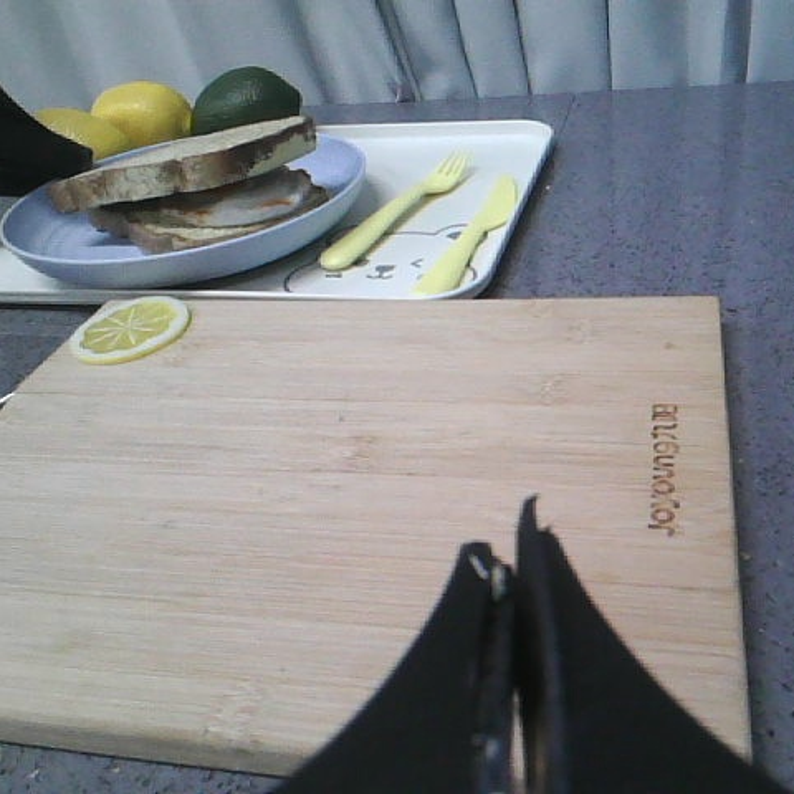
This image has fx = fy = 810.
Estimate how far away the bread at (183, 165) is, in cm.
49.6
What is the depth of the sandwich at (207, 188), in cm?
49.8
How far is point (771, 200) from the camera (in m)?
0.51
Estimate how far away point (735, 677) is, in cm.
22.9
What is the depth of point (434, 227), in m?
0.52
